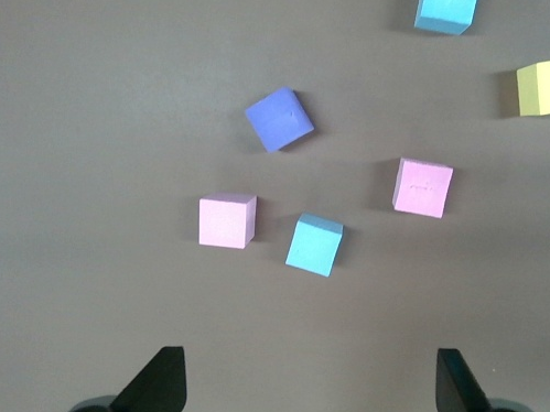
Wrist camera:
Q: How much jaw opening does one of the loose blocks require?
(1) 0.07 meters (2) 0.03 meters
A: (1)
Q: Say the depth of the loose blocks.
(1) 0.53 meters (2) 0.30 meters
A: (1)
